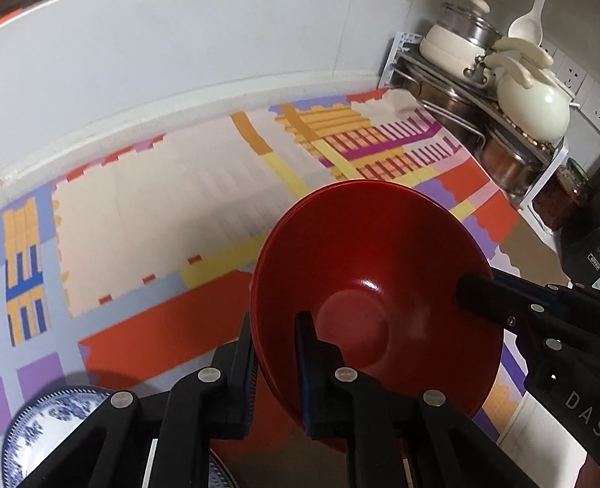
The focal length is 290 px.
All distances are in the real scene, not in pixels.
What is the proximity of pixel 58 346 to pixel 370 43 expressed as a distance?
2.164ft

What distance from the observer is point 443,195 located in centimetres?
39.3

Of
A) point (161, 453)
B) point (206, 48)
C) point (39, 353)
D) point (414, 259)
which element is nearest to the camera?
point (161, 453)

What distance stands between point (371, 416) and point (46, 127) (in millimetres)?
408

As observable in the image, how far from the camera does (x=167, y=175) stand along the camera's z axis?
12.26 inches

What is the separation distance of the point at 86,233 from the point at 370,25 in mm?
564

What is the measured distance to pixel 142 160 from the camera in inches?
12.30

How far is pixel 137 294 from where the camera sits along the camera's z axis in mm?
229

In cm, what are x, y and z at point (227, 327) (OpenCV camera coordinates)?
(-6.0, 7.1, 23.1)

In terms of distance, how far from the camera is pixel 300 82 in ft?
1.416

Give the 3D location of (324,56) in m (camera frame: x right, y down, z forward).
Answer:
(0.048, -0.324, 0.425)

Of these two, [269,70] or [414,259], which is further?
[269,70]

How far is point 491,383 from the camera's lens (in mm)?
94

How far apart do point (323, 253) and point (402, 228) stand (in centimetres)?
4.3

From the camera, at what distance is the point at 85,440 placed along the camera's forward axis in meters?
0.042

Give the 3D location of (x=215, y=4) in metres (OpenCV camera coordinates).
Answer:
(-0.097, -0.297, 0.254)

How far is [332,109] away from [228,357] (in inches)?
18.63

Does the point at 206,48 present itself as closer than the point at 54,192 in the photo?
No

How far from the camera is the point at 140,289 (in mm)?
233

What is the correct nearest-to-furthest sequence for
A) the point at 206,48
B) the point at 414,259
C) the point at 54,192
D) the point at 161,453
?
the point at 161,453 → the point at 414,259 → the point at 54,192 → the point at 206,48

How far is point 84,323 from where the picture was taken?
200mm

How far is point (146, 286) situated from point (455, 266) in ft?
0.801

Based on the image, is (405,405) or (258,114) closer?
(405,405)
